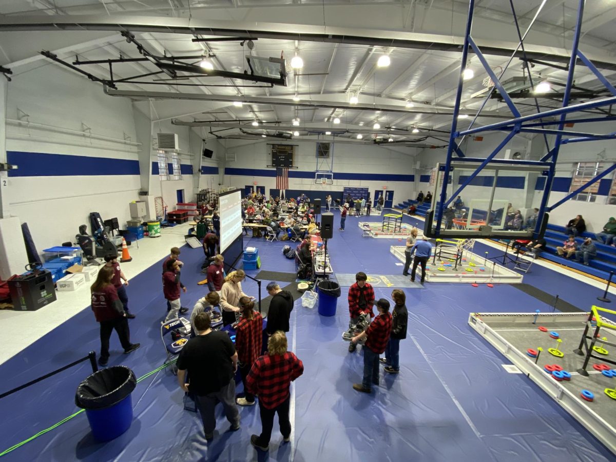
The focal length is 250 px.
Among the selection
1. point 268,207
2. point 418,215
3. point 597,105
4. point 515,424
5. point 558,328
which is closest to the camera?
point 597,105

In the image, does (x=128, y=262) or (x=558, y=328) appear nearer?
(x=558, y=328)

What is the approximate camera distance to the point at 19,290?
5.52 metres

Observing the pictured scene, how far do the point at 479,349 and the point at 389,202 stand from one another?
2288cm

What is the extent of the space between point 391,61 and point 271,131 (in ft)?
52.3

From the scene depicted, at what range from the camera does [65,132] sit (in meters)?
8.69

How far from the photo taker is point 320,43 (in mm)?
7055

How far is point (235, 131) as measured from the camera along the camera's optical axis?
2180cm

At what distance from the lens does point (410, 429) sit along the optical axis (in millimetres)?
3389

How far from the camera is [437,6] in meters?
5.63

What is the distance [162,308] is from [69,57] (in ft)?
28.0

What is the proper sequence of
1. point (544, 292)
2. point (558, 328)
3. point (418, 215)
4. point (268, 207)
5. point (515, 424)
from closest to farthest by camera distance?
1. point (515, 424)
2. point (558, 328)
3. point (544, 292)
4. point (268, 207)
5. point (418, 215)

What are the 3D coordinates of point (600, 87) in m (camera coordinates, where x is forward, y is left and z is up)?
(9.16, -10.79, 5.31)

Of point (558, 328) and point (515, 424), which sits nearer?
point (515, 424)

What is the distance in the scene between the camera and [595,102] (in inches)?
70.4

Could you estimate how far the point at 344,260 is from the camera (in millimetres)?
9992

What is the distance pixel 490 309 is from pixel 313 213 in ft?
39.3

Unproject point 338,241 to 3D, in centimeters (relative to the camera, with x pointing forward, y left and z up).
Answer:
(1283, -158, -52)

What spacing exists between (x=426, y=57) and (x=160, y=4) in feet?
23.7

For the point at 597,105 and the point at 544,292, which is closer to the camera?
the point at 597,105

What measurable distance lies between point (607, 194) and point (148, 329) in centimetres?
1750

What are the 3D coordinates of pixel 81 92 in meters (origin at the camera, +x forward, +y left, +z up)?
(9.27, 8.44, 5.17)

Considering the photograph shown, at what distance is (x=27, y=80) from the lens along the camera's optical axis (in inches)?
287
